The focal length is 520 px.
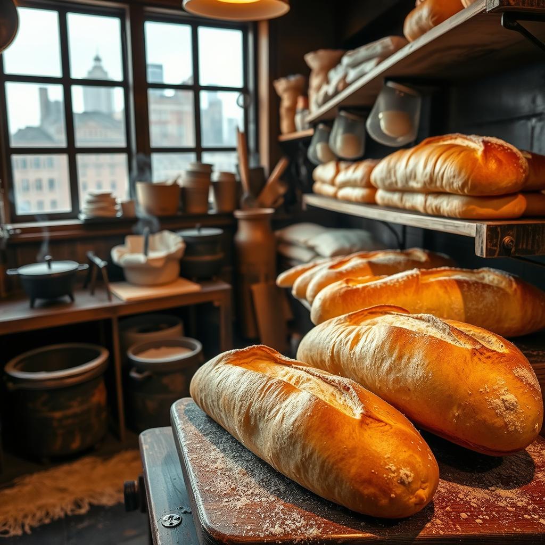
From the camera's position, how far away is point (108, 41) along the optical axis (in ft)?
11.1

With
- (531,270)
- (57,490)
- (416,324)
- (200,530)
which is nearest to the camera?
(200,530)

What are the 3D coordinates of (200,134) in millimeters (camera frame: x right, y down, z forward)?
(-522, -1003, 3785)

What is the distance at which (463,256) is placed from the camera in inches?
89.3

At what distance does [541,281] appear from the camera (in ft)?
5.85

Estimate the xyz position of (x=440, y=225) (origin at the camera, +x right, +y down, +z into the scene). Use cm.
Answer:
(46, -13, 142)

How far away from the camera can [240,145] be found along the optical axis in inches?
139

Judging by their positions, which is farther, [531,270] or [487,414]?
[531,270]

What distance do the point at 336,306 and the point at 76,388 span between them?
177 centimetres

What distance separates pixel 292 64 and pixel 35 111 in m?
1.77

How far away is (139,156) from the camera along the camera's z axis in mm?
3512

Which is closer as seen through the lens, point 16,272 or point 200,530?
point 200,530

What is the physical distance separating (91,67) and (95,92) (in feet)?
0.50

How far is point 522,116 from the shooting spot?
71.6 inches

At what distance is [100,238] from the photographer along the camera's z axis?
3.40 m

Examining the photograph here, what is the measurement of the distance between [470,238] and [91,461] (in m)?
2.21

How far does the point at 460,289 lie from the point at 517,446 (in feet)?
1.86

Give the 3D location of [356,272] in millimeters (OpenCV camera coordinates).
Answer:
(282, 1, 1744)

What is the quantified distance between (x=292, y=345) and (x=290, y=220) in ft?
3.27

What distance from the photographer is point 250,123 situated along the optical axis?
12.9ft

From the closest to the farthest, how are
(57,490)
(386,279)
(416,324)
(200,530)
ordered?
1. (200,530)
2. (416,324)
3. (386,279)
4. (57,490)

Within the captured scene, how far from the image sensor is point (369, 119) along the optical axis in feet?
7.06

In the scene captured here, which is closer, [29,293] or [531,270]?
[531,270]
